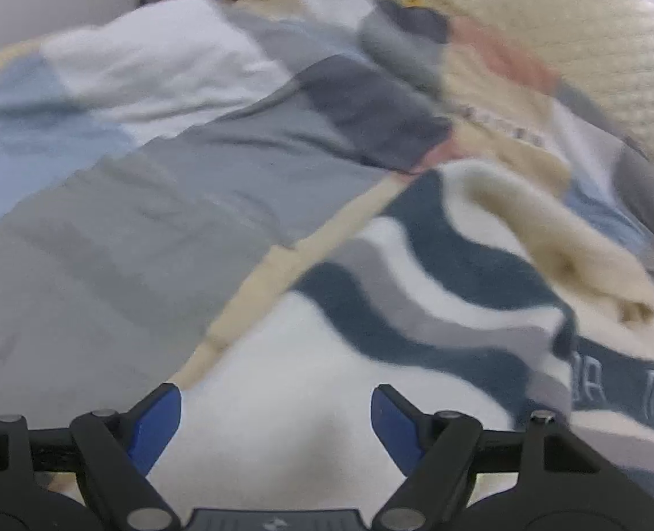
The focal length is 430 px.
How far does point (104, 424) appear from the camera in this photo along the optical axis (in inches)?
3.28

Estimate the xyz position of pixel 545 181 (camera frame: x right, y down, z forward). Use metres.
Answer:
(0.341, -0.133, 0.599)

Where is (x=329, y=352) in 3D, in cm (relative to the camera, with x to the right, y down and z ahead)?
(0.2, 4.6, 22.4)

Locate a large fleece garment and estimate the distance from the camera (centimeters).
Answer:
(422, 299), 25.7 centimeters

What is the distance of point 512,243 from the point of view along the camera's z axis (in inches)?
14.48

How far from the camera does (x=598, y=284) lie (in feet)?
1.375

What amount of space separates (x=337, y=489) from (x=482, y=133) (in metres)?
0.553

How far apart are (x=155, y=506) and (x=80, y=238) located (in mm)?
204

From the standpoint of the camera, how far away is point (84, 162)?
0.261 meters

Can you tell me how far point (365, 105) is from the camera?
0.432 meters

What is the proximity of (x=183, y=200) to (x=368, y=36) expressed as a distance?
1.772 feet

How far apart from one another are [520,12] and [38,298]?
1148 mm

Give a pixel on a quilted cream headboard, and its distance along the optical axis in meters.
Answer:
(582, 47), 0.847 meters

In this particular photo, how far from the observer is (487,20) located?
91.3 cm

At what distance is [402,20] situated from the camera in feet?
2.307

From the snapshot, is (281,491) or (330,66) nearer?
(281,491)

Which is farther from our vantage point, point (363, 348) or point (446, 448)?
point (363, 348)

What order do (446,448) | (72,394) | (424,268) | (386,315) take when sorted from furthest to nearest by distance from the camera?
(424,268) → (386,315) → (72,394) → (446,448)

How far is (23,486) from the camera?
0.173 ft
